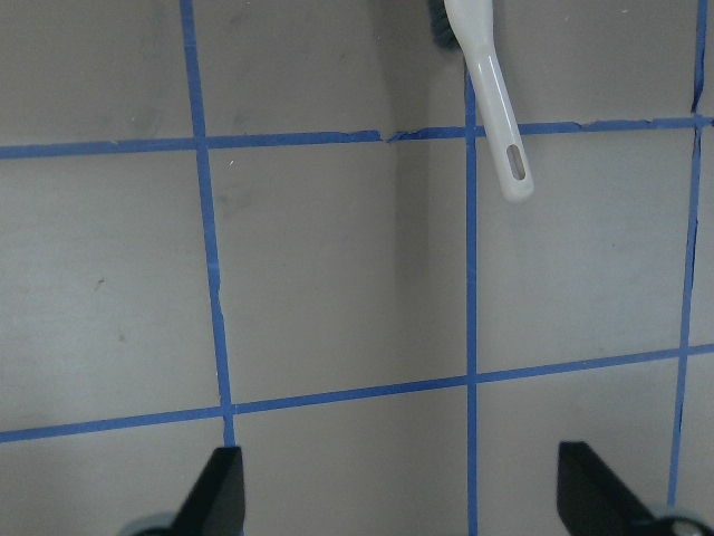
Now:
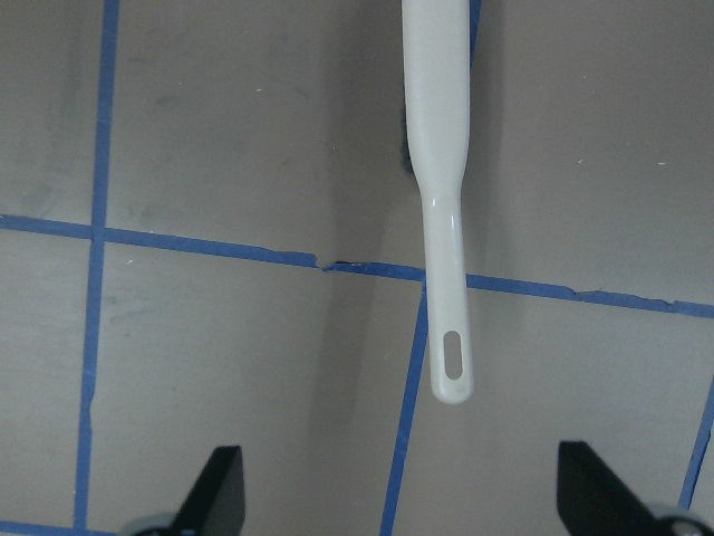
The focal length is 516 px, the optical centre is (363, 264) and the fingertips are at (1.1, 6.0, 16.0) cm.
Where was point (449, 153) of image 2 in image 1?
[480, 9]
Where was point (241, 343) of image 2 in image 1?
[332, 216]
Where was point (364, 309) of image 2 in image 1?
[424, 169]
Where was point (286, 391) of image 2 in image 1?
[373, 249]
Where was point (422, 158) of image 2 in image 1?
[458, 19]
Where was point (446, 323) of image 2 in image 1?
[506, 140]
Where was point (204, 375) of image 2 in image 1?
[307, 249]
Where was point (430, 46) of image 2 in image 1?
out of view
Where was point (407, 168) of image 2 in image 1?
[439, 44]
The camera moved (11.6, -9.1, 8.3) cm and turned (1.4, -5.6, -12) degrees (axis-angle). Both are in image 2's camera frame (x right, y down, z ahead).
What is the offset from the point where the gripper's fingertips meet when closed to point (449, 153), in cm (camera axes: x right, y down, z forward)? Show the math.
In image 1: (480, 9)
Lens distortion: small
Corrected for the turn = (480, 9) rotated by (-1.4, 5.6, 12) degrees = (583, 52)
Disparity in x = 583 - 449 = 134 px
Pixels from centre = 583 - 363 = 220 px
Depth = (focal length * move right - pixels from centre * move ahead) / disparity = (516 * 11.6 - 220 * 8.3) / 134 = (5985.6 - 1826) / 134 = 4159.6 / 134 = 31.0 cm
Right of the camera = (x - centre x) * depth / focal length = (449 - 363) * 31.0 / 516 = 5.2 cm
Down from the camera = (y - centre y) * depth / focal length = (153 - 264) * 31.0 / 516 = -6.7 cm
From the fingertips = (right, down, depth) - fingertips = (5.2, -6.7, 31.0) - (1.1, 6.0, 16.0) = (4.1, -12.7, 15.0) cm
Between the fingers? no
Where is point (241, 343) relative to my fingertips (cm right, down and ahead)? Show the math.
In image 1: (332, 216)
Lens distortion: small
Corrected for the turn = (332, 216) rotated by (-1.4, 5.6, 12) degrees = (391, 228)
Disparity in x = 391 - 241 = 150 px
Pixels from centre = 391 - 363 = 28 px
Depth = (focal length * move right - pixels from centre * move ahead) / disparity = (516 * 11.6 - 28 * 8.3) / 150 = (5985.6 - 232.4) / 150 = 5753.2 / 150 = 38.4 cm
Right of the camera = (x - centre x) * depth / focal length = (241 - 363) * 38.4 / 516 = -9.1 cm
Down from the camera = (y - centre y) * depth / focal length = (343 - 264) * 38.4 / 516 = 5.9 cm
From the fingertips = (right, down, depth) - fingertips = (-9.1, 5.9, 38.4) - (1.1, 6.0, 16.0) = (-10.2, -0.1, 22.4) cm
Between the fingers? no
